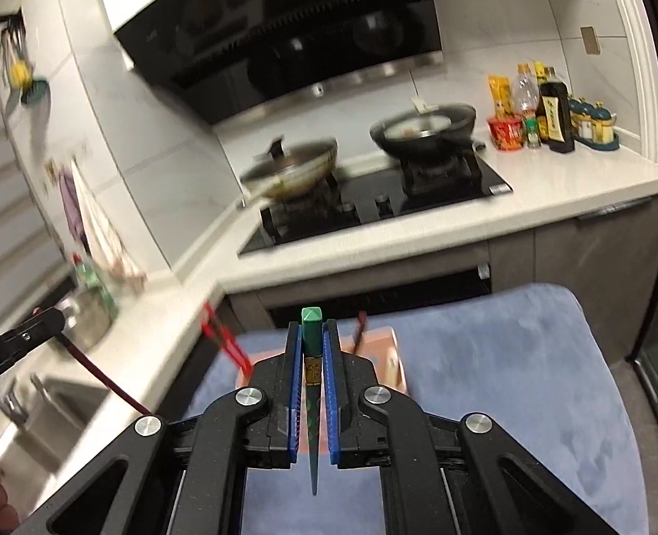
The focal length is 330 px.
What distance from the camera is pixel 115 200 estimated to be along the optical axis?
75.0cm

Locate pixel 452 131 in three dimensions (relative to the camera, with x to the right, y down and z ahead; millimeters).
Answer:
(314, -336, 727)

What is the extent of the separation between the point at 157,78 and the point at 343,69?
2.001ft

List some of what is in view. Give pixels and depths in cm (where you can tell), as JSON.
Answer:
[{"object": "green chopstick", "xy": [312, 404], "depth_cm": 11.9}, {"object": "dark chopstick", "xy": [361, 328]}, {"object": "blue cloth", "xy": [522, 372], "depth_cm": 38.8}]

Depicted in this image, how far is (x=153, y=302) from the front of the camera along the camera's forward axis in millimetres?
851

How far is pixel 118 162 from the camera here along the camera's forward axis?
0.699 metres

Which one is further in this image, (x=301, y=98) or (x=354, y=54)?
(x=301, y=98)

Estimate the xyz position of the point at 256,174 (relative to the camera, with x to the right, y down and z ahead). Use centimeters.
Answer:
(-21.4, -27.5, 93.0)

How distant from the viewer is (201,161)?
1078 mm

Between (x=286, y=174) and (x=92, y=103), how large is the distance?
0.588m

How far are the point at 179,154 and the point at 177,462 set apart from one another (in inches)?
43.11

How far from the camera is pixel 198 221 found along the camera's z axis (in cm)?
101.7

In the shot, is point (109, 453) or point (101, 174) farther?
point (101, 174)

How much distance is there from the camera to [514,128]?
86.6cm

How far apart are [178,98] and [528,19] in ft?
4.399

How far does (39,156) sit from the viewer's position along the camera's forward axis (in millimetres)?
699

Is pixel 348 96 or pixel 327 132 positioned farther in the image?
pixel 327 132

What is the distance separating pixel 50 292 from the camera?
82.7 centimetres
